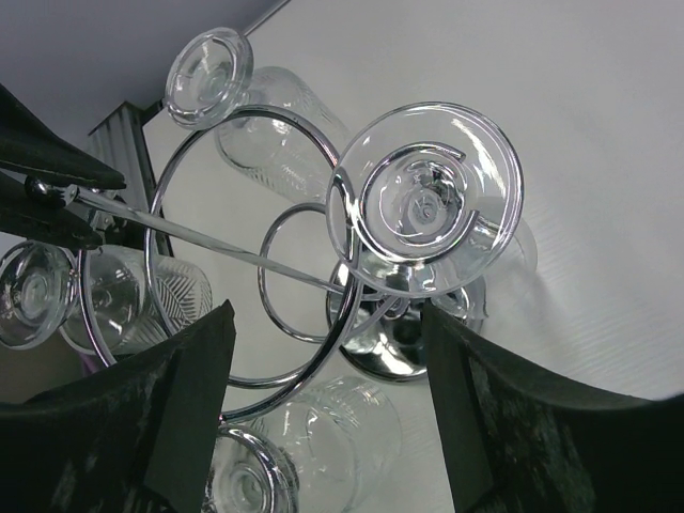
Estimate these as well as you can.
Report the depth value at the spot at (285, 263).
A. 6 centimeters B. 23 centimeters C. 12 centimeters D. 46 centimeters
D
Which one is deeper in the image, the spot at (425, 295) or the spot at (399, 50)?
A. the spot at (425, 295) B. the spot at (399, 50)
B
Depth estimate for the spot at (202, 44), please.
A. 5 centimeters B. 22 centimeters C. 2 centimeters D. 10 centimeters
B
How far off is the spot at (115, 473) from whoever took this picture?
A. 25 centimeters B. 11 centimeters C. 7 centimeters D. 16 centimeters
C
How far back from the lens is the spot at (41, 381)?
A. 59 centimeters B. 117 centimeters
A
